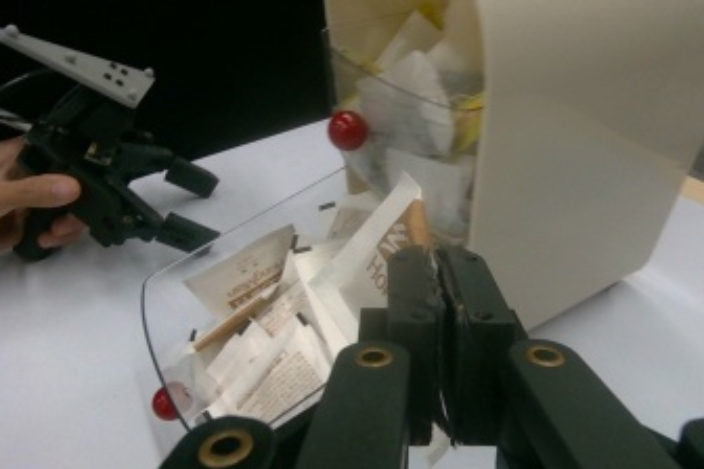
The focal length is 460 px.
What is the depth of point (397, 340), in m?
0.079
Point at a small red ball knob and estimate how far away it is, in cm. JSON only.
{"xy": [348, 128], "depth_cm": 19.2}
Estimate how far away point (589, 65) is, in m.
0.161
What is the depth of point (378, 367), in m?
0.067
